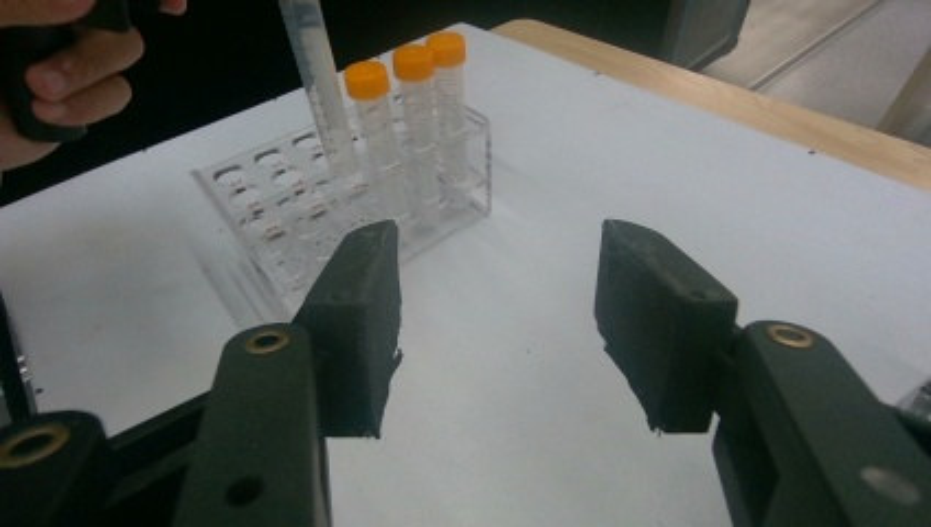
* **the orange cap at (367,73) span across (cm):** 1.9
